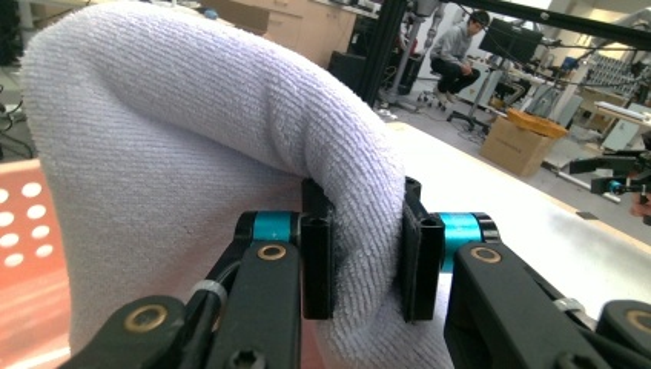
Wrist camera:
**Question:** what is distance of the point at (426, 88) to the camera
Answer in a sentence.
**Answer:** The point at (426, 88) is at a depth of 425.2 cm.

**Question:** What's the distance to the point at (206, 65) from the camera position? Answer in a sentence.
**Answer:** Looking through the camera, the point at (206, 65) is about 9.2 cm away.

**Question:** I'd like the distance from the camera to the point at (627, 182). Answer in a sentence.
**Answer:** From where the picture was taken, the point at (627, 182) is about 52.6 cm away.

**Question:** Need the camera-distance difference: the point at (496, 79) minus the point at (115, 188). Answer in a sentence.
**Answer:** The distance from the camera to the point at (496, 79) exceeds that to the point at (115, 188) by 389.3 cm.

